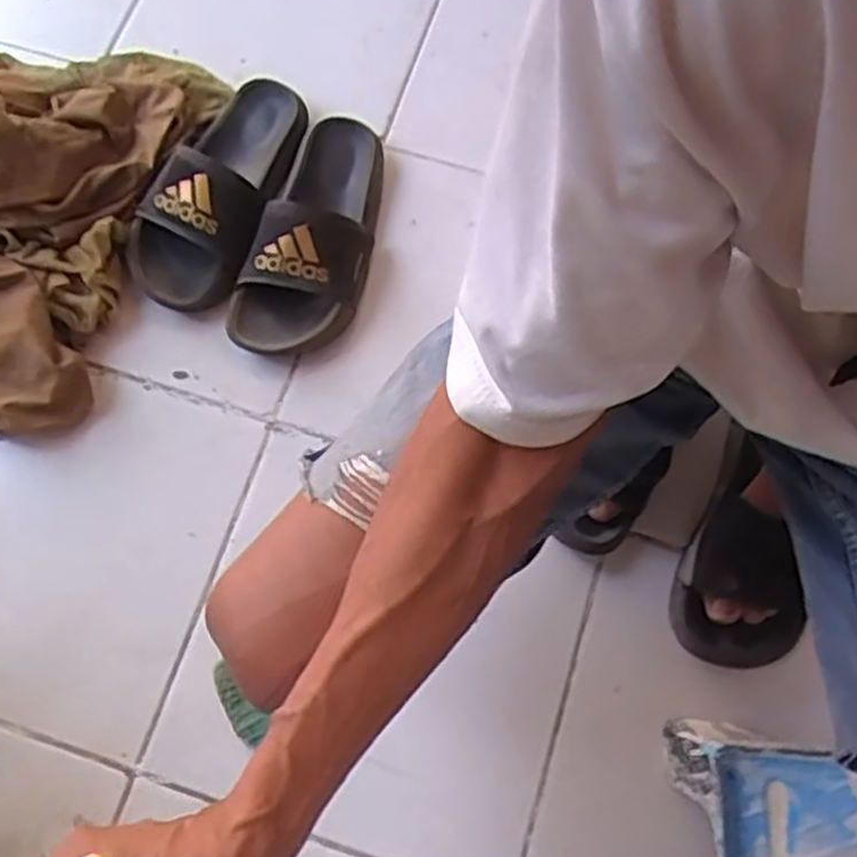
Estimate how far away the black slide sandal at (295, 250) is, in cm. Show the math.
Endpoints: (358, 120), (273, 355)
Real size ~ 23.8 cm
Size in the image = sqrt((358 - 273)**2 + (355 - 120)**2) = 250 px
Focal length ~ 810 px
Depth = focal length * real size / size in the image = 810 * 23.8 / 250 = 77.1 cm
